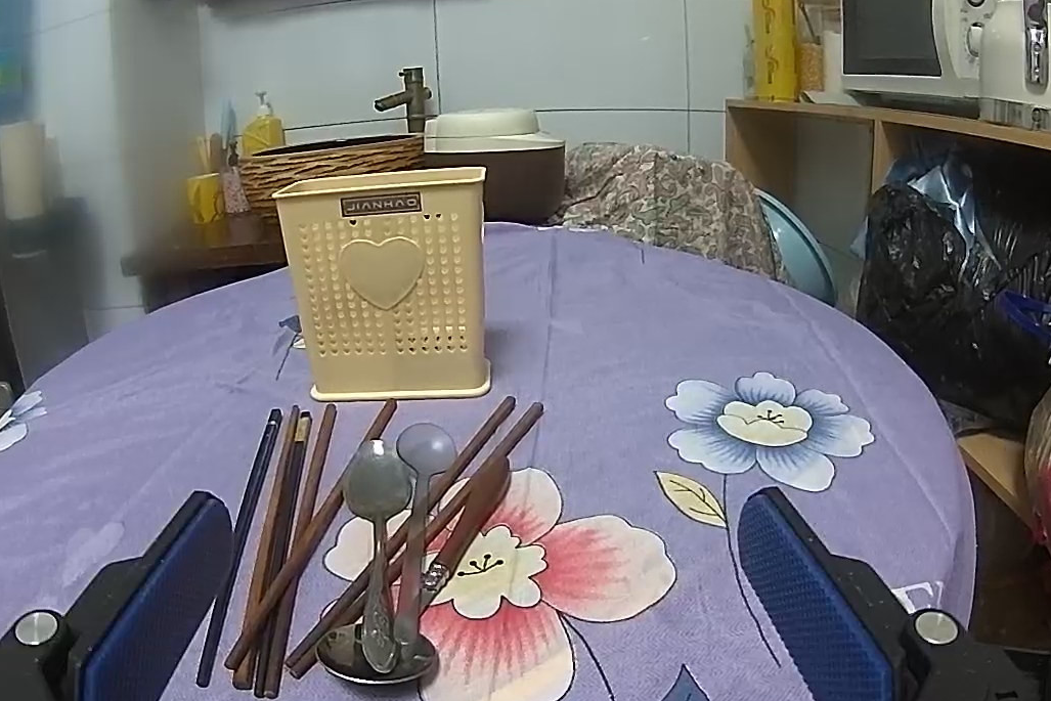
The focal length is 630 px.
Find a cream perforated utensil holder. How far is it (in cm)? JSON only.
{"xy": [386, 286], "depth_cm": 41.4}
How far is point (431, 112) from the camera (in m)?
1.390
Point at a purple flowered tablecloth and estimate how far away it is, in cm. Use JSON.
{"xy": [688, 577], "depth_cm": 25.7}
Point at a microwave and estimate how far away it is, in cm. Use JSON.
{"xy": [913, 30], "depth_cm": 74.6}
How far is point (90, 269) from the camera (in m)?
1.092
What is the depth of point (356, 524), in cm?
31.3
